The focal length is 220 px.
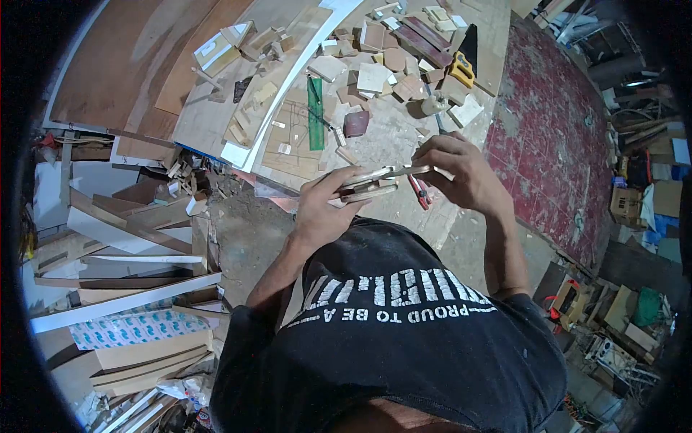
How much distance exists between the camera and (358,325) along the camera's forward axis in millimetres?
209

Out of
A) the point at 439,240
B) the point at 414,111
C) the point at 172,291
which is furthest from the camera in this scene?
the point at 172,291

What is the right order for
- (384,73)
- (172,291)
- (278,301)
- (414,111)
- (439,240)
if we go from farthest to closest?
1. (172,291)
2. (439,240)
3. (414,111)
4. (384,73)
5. (278,301)

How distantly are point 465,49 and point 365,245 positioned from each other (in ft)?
2.762

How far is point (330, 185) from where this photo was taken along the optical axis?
0.933 feet

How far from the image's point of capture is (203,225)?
1381 mm

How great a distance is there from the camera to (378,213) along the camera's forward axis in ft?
2.345

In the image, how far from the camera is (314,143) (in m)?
0.649

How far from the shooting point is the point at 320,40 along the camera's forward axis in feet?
1.839

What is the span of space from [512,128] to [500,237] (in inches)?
61.50

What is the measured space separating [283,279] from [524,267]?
42.2cm

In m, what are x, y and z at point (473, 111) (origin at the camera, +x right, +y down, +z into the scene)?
(0.417, -0.406, 0.646)

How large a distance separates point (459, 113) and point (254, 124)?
2.215 ft

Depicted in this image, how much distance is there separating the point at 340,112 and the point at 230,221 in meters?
1.207

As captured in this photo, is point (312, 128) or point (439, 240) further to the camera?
point (439, 240)

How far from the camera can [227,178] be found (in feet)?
4.409

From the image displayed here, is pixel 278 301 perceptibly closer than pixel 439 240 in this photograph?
Yes

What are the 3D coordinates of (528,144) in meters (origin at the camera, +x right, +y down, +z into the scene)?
(1.345, -0.631, 1.284)

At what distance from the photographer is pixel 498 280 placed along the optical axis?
0.328 metres

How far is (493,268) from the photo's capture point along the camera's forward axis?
32.8cm

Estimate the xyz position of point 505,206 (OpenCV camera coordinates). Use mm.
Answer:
(203, -24, 257)

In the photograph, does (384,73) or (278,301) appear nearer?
(278,301)

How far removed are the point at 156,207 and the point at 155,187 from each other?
14.1 centimetres
